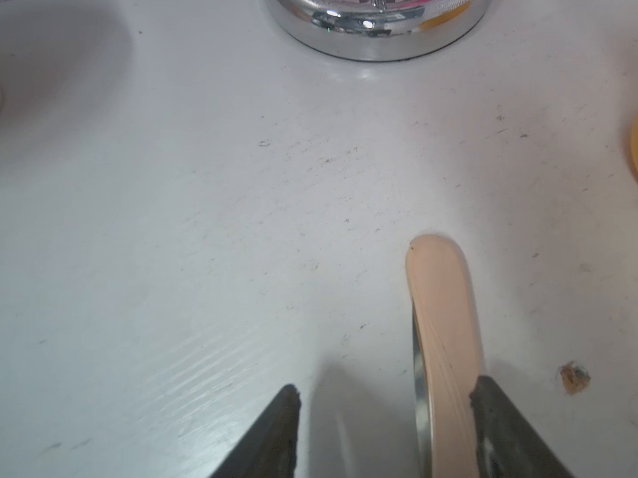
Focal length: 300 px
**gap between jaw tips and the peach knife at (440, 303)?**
40 millimetres.

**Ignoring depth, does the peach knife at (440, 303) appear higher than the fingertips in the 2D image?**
Yes.

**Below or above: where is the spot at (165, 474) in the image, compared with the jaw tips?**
Below.

